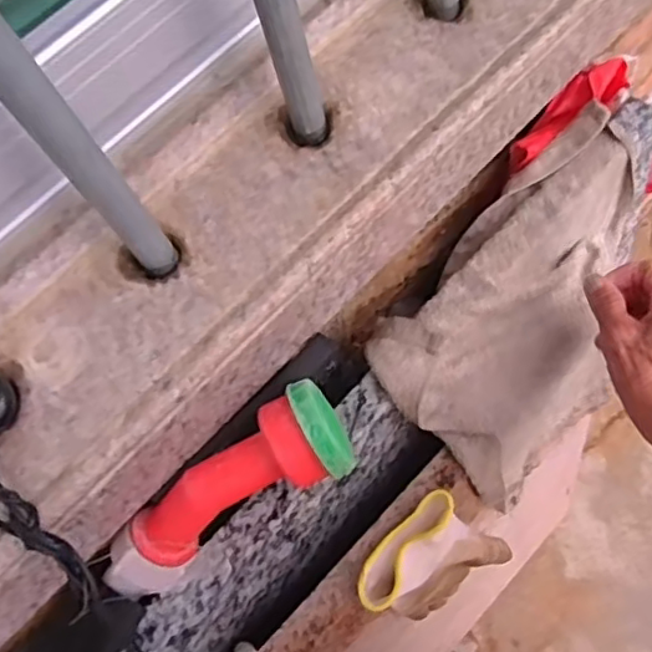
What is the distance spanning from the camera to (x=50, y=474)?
0.38 meters

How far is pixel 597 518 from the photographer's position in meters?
1.11

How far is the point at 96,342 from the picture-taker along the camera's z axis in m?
0.41

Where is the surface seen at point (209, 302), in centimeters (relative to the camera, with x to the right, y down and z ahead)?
(-5.9, -1.0, 40.6)

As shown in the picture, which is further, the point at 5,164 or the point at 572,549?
the point at 572,549

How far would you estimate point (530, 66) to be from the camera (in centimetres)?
44.8

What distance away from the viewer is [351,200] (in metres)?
0.42

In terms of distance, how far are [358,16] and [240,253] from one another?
17.6cm

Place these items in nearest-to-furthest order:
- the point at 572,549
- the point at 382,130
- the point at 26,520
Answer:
the point at 26,520 → the point at 382,130 → the point at 572,549

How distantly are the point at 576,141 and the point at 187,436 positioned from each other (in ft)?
1.18

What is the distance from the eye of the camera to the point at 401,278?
0.58m

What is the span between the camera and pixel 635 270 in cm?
46.4

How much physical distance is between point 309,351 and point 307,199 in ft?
0.32

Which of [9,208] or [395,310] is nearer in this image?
[9,208]

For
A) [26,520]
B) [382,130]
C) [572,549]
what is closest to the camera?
[26,520]

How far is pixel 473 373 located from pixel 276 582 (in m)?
0.22

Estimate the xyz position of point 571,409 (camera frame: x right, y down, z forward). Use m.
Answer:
(0.231, 0.079, 0.623)

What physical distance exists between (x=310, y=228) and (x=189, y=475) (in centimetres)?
16.1

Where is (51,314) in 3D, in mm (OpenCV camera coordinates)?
(-145, -4, 421)

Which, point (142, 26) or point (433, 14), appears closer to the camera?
point (142, 26)

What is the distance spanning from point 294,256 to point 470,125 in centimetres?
13.9

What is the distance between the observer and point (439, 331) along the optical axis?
493 mm

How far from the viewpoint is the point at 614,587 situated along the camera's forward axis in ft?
3.50
